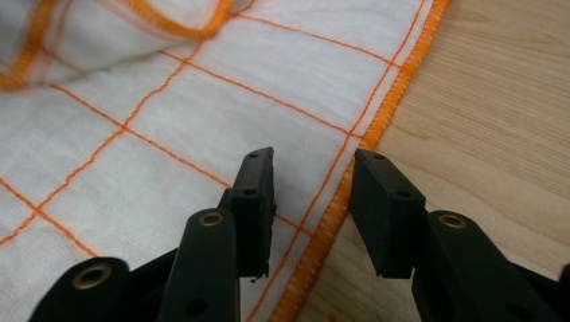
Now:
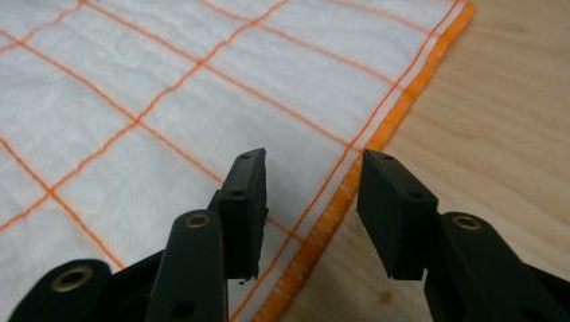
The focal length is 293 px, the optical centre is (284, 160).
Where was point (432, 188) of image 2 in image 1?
hidden
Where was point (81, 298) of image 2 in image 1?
on the gripper
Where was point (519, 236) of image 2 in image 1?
hidden
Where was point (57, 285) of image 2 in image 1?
on the gripper
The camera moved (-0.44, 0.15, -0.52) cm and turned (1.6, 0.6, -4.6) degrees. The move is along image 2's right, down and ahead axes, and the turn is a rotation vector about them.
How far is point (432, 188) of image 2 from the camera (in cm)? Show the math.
In image 1: hidden, so can't triangulate
Depth by eye ≈ 11.9 cm
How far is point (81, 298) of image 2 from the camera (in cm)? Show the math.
In image 1: it moves with the camera, so can't triangulate
Depth by eye ≈ 4.9 cm
